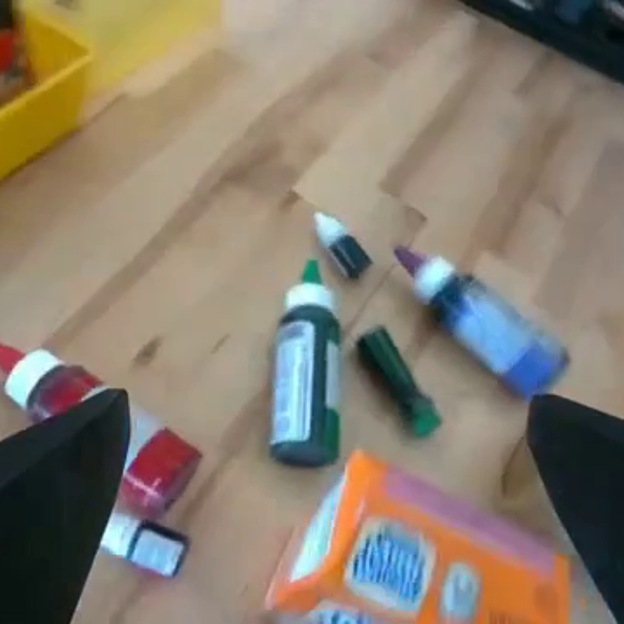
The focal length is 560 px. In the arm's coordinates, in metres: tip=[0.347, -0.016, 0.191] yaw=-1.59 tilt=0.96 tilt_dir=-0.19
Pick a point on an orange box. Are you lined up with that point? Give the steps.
Orange box: pixel (401, 555)
Where the gripper would land if it went straight down: (210, 574)
Gap right in the picture ≈ 0.037 m
Gap up in the picture ≈ -0.013 m (as if seen from straight overhead; perspective puts the point's pixel above the landing spot)
Picture right, in the arm's axes = (cos(yaw), sin(yaw)) = (cos(-1.59), sin(-1.59)) = (-0.019, -1.000)
Picture up, in the arm's axes = (-sin(yaw), cos(yaw)) = (1.000, -0.019)
Move = gap right * picture right + gap up * picture up = 0.037 * (-0.019, -1.000) + (-0.013) * (1.000, -0.019) = (-0.014, -0.037) m
Target = tip + move = (0.347, -0.016) + (-0.014, -0.037) = (0.333, -0.053) m
Distance to move = sqrt((-0.014)^2 + (-0.037)^2) = 0.040 m
Lined up (within 0.02 m)? 0.040 >= 0.02, so no
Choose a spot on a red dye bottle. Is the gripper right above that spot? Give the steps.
Red dye bottle: pixel (51, 383)
Where the gripper would land if it went straight down: (210, 574)
Gap right in the picture ≈ -0.083 m
Gap up in the picture ≈ 0.073 m
Picture right, in the arm's axes = (cos(yaw), sin(yaw)) = (cos(-1.59), sin(-1.59)) = (-0.019, -1.000)
Picture up, in the arm's axes = (-sin(yaw), cos(yaw)) = (1.000, -0.019)
Move = gap right * picture right + gap up * picture up = -0.083 * (-0.019, -1.000) + 0.073 * (1.000, -0.019) = (0.075, 0.082) m
Target = tip + move = (0.347, -0.016) + (0.075, 0.082) = (0.422, 0.066) m
Distance to move = sqrt(0.075^2 + 0.082^2) = 0.111 m
Lined up (within 0.02 m)? 0.111 >= 0.02, so no
